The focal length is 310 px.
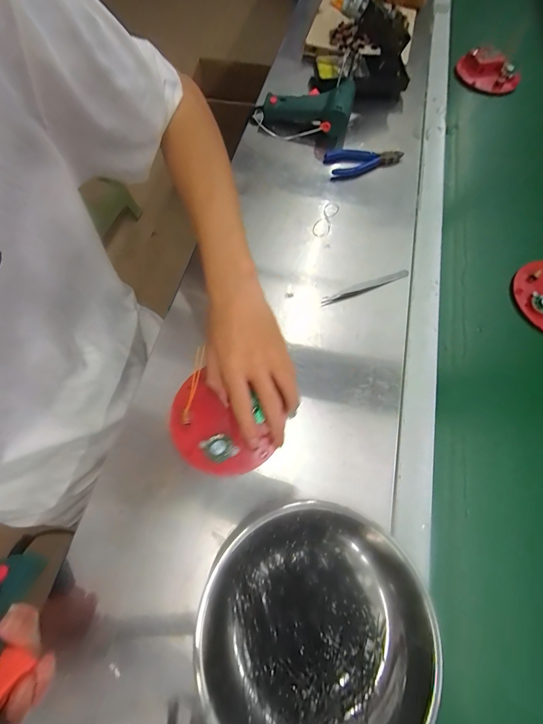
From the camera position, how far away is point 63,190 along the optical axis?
280 millimetres

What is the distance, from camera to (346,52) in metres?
0.544

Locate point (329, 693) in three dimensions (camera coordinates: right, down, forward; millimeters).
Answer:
(48, 273, 251)

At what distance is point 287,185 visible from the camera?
20.50 inches

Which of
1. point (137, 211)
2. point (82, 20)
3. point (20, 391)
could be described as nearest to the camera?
point (82, 20)

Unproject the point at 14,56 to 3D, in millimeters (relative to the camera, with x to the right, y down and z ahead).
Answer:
(-164, -195, 195)

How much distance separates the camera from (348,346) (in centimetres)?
41.0

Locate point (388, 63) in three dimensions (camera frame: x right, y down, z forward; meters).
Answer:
(0.205, -0.525, 0.537)

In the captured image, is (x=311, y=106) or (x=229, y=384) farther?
(x=311, y=106)

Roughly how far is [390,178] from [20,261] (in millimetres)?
511

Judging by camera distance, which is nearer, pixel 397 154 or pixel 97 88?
pixel 97 88

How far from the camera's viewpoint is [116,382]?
0.418 metres

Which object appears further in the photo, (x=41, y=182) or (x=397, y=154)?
(x=397, y=154)

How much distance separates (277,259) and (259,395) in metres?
0.212

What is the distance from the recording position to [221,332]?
0.308 m

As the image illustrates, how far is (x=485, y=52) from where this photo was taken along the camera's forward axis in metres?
0.604

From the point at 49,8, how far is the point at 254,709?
0.521 meters

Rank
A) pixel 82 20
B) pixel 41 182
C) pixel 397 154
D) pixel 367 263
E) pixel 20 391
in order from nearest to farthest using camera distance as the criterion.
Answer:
1. pixel 82 20
2. pixel 41 182
3. pixel 20 391
4. pixel 367 263
5. pixel 397 154

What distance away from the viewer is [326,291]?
39.5 cm

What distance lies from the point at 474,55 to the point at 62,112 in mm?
764

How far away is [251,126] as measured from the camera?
532 millimetres

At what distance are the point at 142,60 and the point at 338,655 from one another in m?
0.537
